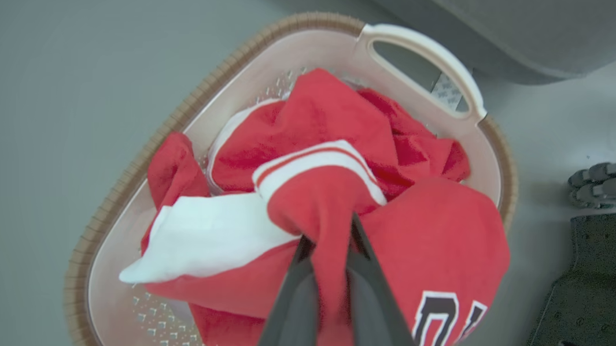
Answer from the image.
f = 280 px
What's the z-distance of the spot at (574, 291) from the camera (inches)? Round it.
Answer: 11
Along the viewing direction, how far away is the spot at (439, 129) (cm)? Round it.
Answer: 24
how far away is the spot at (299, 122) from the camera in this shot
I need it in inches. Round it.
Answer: 8
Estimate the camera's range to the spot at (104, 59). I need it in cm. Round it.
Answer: 38
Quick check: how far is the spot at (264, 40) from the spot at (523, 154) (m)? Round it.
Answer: 0.39
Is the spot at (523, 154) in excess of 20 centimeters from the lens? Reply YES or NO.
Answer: YES
